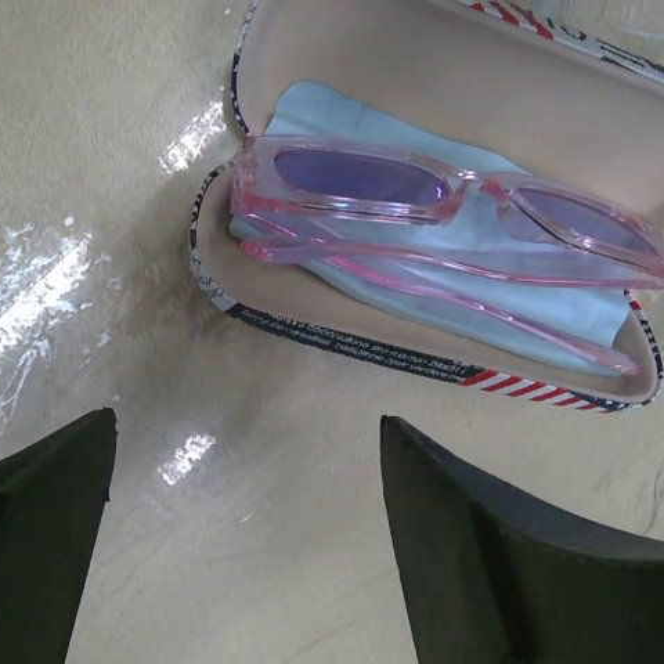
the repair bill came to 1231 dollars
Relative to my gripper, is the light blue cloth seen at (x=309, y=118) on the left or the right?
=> Right
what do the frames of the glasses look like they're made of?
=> clear pink plastic
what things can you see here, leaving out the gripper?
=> glasses, a cloth, an open case
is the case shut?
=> no, it's open
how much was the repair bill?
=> 1231 dollars
